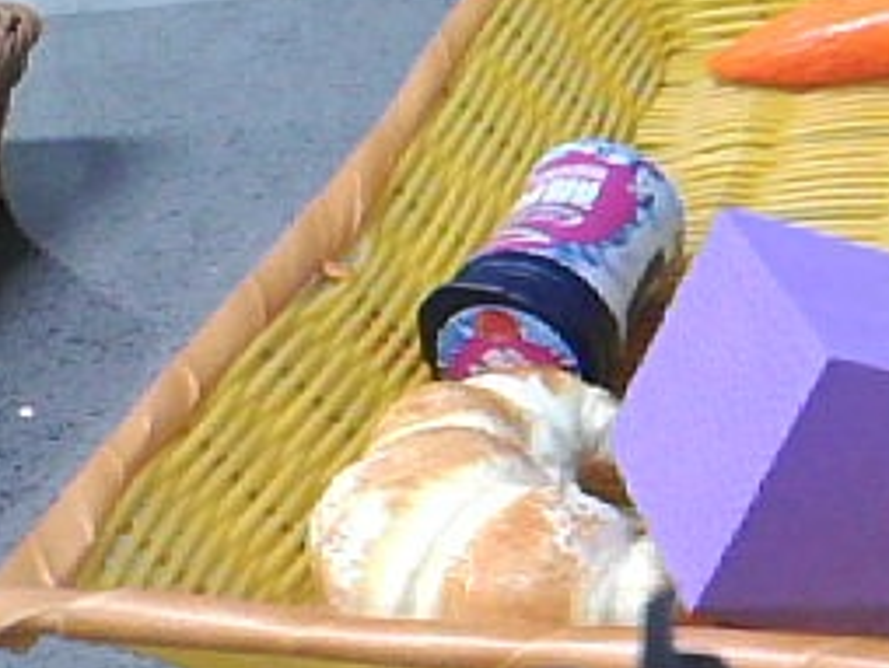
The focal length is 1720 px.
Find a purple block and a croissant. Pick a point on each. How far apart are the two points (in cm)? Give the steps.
Purple block: at (838, 435), depth ≈ 30.9 cm
Croissant: at (463, 522), depth ≈ 33.6 cm
Offset across the image ≈ 7.2 cm
Depth offset = 33.6 - 30.9 = 2.7 cm
Total distance = sqrt(offset across the image^2 + depth offset^2) = sqrt(7.2^2 + 2.7^2) = 7.7 cm
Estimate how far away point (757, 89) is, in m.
0.57
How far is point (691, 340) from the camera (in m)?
0.34
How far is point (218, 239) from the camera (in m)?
0.59
